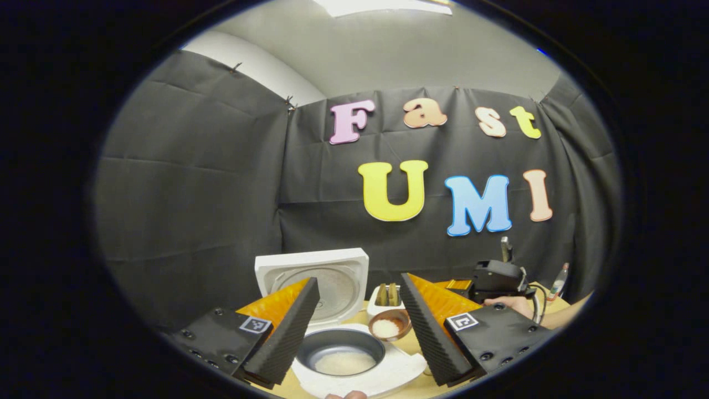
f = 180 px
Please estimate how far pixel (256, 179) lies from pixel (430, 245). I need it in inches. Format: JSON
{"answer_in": 40.4}
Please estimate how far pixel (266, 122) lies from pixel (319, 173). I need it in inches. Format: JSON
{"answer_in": 21.8}
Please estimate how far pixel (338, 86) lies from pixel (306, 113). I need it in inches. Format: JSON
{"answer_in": 63.1}
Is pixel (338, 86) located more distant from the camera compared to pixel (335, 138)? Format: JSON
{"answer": true}
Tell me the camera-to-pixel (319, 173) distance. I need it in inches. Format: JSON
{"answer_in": 40.9}
